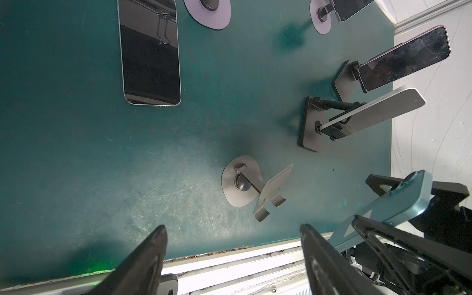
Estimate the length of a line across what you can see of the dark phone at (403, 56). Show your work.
Physical size ~ 7.0 cm
Opposite edges: (399, 45), (411, 73)
Size in pixels = sqrt((411 - 399)**2 + (73 - 45)**2) = 30 px
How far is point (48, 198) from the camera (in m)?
0.180
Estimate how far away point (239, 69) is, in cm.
30.2
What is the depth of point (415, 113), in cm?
61.9
